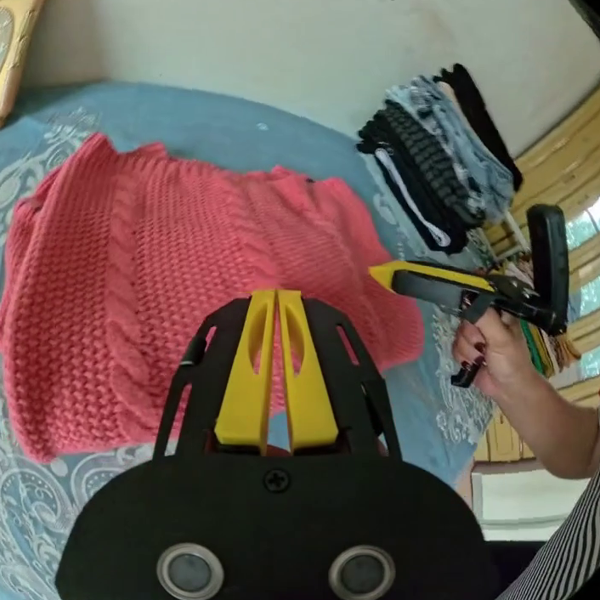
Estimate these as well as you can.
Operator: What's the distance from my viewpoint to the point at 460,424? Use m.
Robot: 0.460 m
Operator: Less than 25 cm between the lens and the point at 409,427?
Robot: No
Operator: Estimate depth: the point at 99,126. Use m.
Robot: 0.256 m
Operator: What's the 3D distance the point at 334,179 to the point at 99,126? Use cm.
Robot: 47.6 cm
